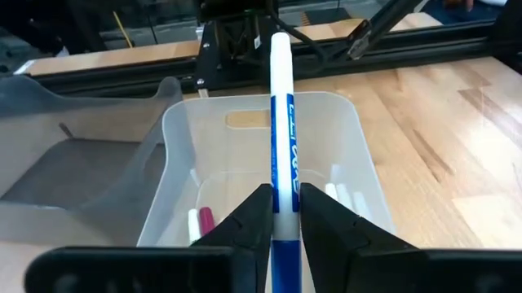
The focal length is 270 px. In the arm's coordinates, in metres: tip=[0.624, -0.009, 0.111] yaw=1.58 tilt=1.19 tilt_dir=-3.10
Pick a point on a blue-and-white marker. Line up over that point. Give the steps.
Blue-and-white marker: pixel (280, 139)
Where the gripper would land: (287, 194)
Gap right in the picture ≈ -0.001 m
Gap up in the picture ≈ 0.016 m
Picture right, in the arm's axes = (cos(yaw), sin(yaw)) = (cos(1.58), sin(1.58)) = (-0.009, 1.000)
Picture up, in the arm's axes = (-sin(yaw), cos(yaw)) = (-1.000, -0.009)
Move = gap right * picture right + gap up * picture up = -0.001 * (-0.009, 1.000) + 0.016 * (-1.000, -0.009) = (-0.016, -0.001) m
Target = tip + move = (0.624, -0.009) + (-0.016, -0.001) = (0.608, -0.010) m
Distance to move = sqrt((-0.016)^2 + (-0.001)^2) = 0.016 m
Lined up before moving (within 0.02 m)? 0.016 < 0.02, so yes
